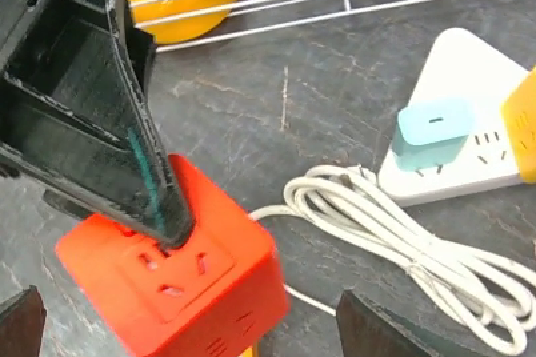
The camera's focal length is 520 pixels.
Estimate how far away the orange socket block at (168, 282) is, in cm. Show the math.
Real size ~ 5.8 cm
Edge pixels: (112, 328), (249, 218)
Size in the image = sqrt((249 - 112)**2 + (328 - 218)**2) = 176 px
Distance = focal length * real size / size in the image = 520 * 5.8 / 176 = 17.1 cm
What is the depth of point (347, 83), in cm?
43.7
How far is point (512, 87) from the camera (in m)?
0.353
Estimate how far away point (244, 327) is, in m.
0.191
